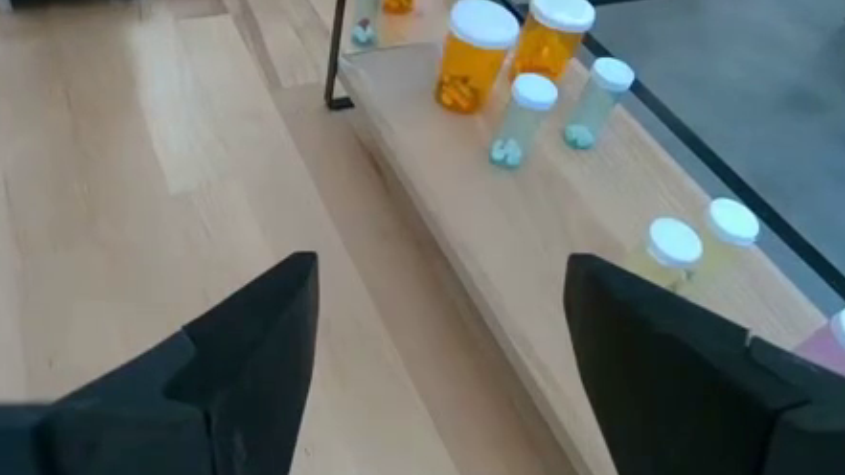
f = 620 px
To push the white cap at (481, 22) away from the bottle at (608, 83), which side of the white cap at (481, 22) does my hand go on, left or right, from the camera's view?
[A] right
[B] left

A

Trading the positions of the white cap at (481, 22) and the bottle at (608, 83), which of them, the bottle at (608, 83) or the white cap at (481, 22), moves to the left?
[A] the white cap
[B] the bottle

B

